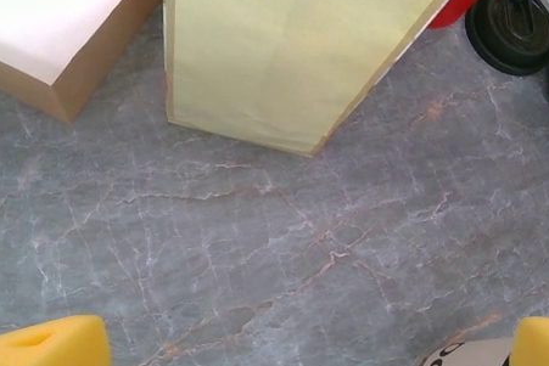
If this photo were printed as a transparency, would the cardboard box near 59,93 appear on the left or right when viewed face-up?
Left.
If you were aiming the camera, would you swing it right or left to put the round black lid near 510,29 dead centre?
Right.
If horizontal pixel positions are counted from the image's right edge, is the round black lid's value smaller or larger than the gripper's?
Smaller.
